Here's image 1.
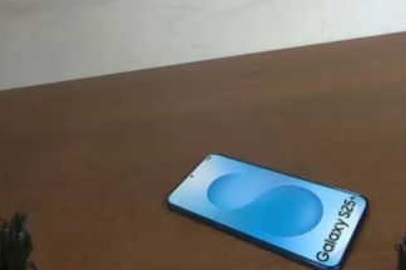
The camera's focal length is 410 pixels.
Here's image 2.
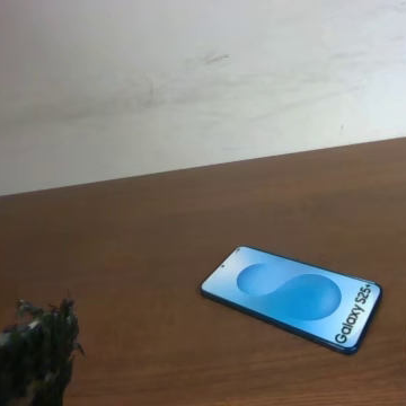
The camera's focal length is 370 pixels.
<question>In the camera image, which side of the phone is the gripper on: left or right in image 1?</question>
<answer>left</answer>
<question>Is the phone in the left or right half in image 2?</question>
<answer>right</answer>
